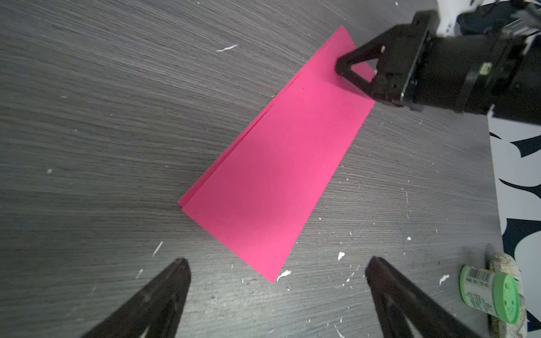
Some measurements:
Measured sideways from the fingers, the position of the green-capped bottle is 14 inches to the right.
Seen from the wrist camera, the green-capped bottle sits off the gripper axis vertically, at 9 inches down.
Along the gripper's pointing direction, the green-capped bottle lies ahead of the fingertips by 5 inches.
